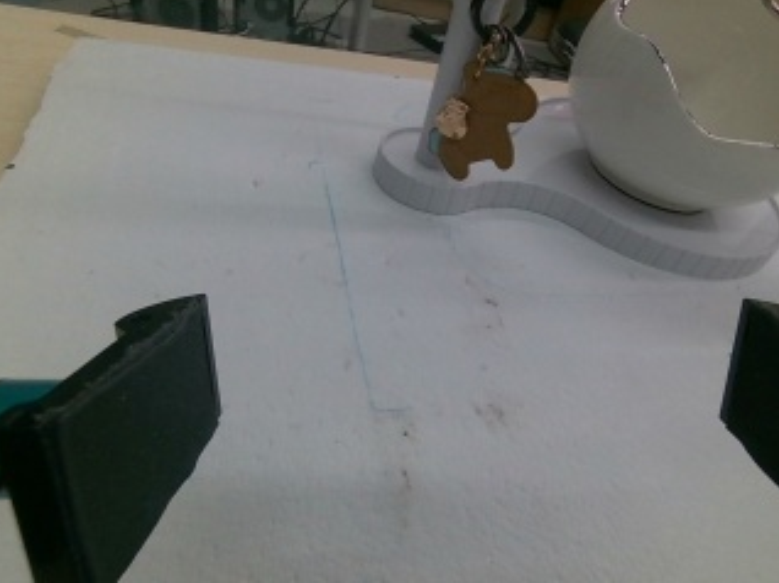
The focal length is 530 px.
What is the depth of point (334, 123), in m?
0.303
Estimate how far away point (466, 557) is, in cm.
15.0
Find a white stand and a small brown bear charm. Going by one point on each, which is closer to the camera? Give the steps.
White stand: pixel (716, 243), depth ≈ 28.1 cm
Small brown bear charm: pixel (498, 101), depth ≈ 22.6 cm
Compare the depths: 22.6 < 28.1
Closer: small brown bear charm
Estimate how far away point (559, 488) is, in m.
0.172
